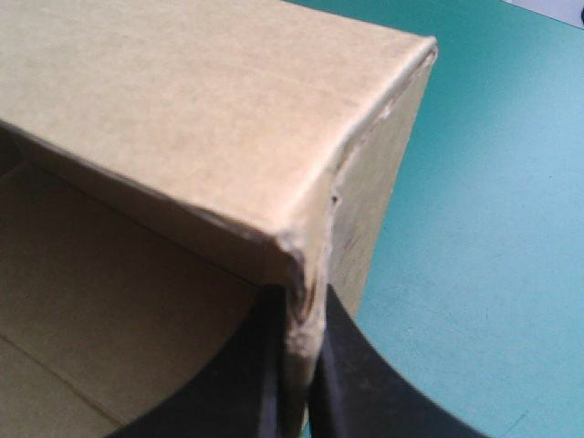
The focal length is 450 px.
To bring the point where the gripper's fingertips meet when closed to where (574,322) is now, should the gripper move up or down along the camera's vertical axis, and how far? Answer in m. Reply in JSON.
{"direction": "down", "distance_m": 0.042}

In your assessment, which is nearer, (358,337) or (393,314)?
(358,337)

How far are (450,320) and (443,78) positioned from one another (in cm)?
23.9

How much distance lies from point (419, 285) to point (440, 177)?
9.5 centimetres

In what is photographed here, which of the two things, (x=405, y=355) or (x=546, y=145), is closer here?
(x=405, y=355)

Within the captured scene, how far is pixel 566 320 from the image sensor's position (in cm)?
27.0

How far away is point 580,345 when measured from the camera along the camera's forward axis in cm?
26.1

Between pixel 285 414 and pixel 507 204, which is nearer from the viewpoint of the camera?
pixel 285 414

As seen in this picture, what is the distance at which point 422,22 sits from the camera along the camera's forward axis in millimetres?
476

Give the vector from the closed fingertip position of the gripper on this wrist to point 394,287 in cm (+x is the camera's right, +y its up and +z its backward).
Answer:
(6.4, -2.4, -16.1)

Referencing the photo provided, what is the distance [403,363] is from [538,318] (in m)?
0.09

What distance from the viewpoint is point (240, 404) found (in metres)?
0.07

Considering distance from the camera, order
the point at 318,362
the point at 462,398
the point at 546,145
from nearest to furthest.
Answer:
the point at 318,362 → the point at 462,398 → the point at 546,145

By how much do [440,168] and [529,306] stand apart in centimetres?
11.7

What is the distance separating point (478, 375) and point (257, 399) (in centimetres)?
22.1

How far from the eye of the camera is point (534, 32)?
1.524ft

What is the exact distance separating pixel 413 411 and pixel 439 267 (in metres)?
0.24

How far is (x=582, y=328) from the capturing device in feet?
0.88

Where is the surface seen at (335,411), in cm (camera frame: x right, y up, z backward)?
(0.6, -3.1, -6.6)

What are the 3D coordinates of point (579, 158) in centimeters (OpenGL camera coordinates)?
(22.4, 3.1, -35.2)

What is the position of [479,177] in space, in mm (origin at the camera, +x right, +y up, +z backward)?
(141, 15, -340)

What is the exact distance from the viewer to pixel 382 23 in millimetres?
476

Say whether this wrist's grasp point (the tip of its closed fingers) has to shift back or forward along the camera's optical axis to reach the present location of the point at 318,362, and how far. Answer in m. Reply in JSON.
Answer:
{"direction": "back", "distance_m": 0.039}

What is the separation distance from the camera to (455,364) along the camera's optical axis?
0.25m

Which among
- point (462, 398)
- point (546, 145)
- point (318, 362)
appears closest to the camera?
point (318, 362)

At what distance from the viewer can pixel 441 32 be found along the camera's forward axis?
464 mm

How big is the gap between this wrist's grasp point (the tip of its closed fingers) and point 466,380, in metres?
0.17
